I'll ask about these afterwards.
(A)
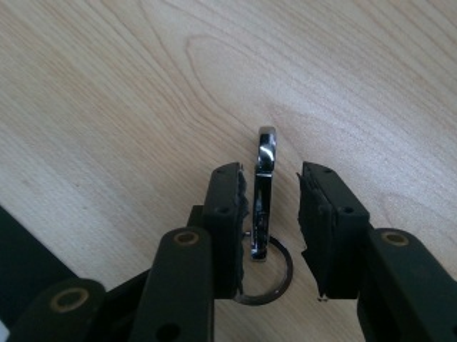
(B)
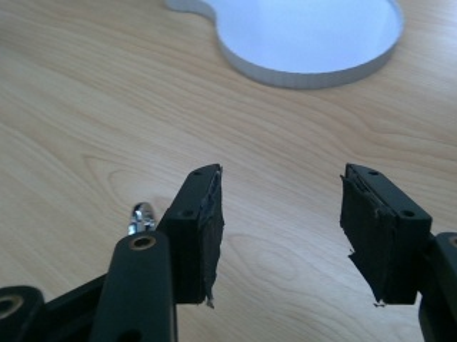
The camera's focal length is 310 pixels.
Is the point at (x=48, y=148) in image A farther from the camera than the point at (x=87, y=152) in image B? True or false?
False
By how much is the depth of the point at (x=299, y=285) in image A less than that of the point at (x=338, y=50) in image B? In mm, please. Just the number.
128
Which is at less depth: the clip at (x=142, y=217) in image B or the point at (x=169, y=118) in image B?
clip at (x=142, y=217) in image B
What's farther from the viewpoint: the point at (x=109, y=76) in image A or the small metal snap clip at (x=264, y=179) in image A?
point at (x=109, y=76) in image A
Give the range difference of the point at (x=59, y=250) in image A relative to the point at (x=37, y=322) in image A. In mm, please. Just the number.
74
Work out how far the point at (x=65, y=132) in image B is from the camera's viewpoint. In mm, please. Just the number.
257
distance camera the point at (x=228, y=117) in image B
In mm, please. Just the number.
242
